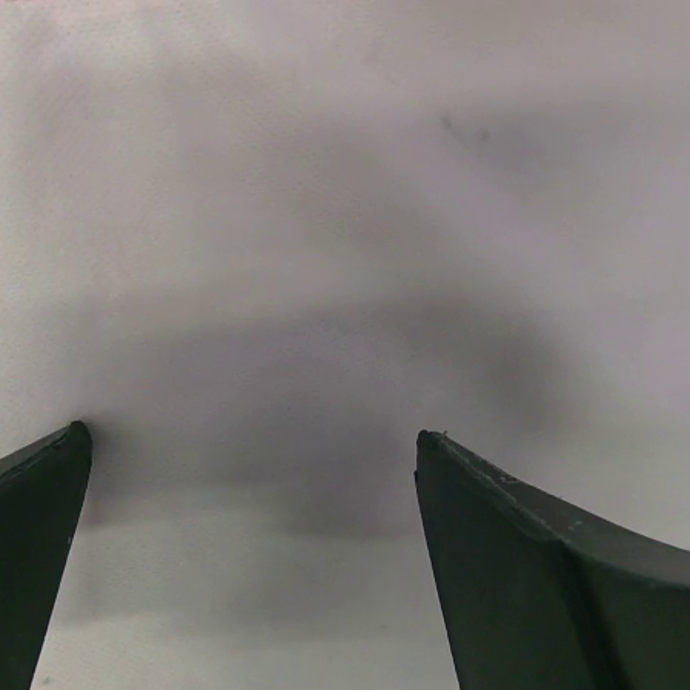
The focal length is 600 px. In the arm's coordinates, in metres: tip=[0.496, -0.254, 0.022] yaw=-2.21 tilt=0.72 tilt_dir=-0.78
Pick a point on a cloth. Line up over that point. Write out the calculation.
Cloth: pixel (266, 235)
Where the gripper would land: (247, 434)
Gap right in the image ≈ 0.004 m
Gap up in the image ≈ 0.049 m
Image right, in the arm's axes = (cos(yaw), sin(yaw)) = (cos(-2.21), sin(-2.21)) = (-0.597, -0.803)
Image up, in the arm's axes = (-sin(yaw), cos(yaw)) = (0.803, -0.597)
Move = gap right × image right + gap up × image up = 0.004 × (-0.597, -0.803) + 0.049 × (0.803, -0.597) = (0.037, -0.032) m
Target = tip + move = (0.496, -0.254) + (0.037, -0.032) = (0.533, -0.286) m
Distance to move = √(0.037² + (-0.032)²) = 0.049 m
Lined up already (within 0.02 m)? 0.049 ≥ 0.02, so no
